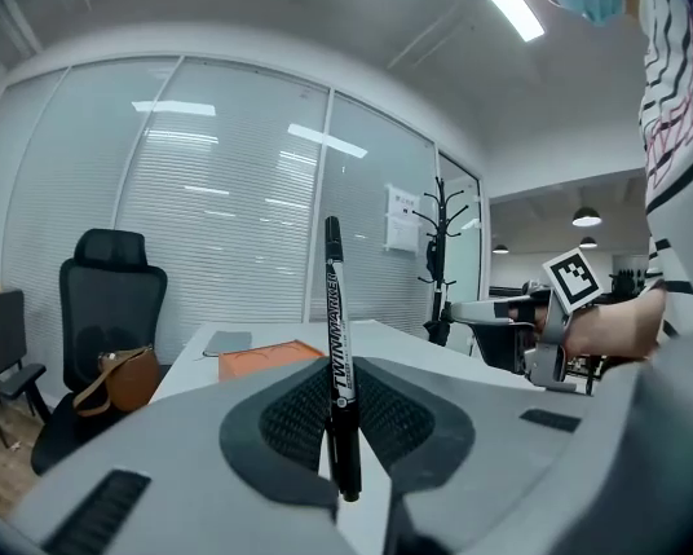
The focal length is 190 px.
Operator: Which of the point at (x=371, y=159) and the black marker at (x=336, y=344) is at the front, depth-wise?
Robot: black marker at (x=336, y=344)
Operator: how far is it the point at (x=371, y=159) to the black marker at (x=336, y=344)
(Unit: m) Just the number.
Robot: 1.468
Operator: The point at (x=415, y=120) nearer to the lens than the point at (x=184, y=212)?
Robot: Nope
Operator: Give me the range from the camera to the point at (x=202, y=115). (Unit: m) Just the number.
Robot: 0.738
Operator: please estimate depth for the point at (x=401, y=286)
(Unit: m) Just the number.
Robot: 1.445
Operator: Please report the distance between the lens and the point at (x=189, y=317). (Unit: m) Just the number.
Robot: 0.829
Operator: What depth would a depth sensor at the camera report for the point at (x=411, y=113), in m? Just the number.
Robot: 1.440
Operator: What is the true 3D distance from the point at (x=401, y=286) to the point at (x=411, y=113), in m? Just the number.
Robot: 1.620
